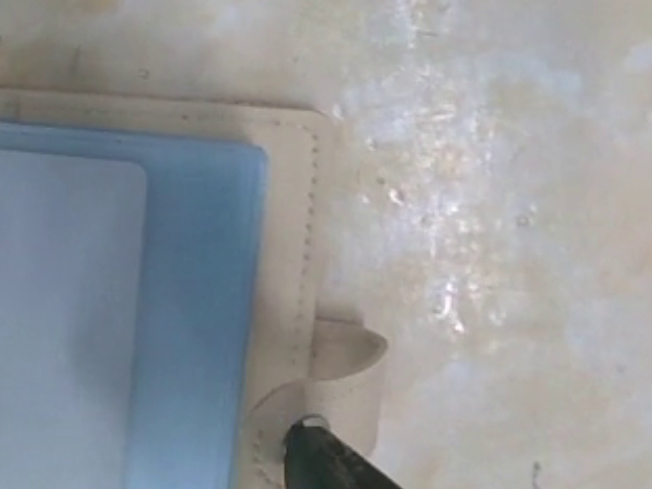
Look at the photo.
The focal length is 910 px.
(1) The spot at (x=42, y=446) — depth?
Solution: The depth is 0.173m.
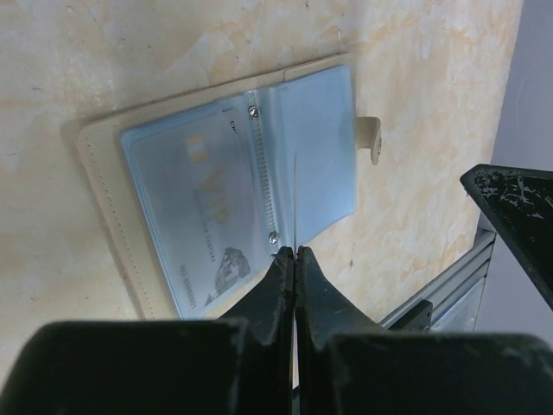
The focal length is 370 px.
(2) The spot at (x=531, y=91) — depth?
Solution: The depth is 0.441m.
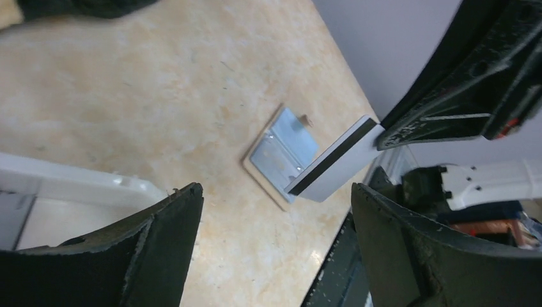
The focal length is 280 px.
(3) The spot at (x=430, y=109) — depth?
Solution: The depth is 0.191m.
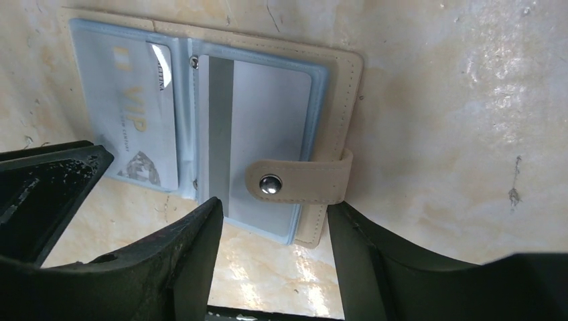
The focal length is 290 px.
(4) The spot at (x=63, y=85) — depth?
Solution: The depth is 0.185m.
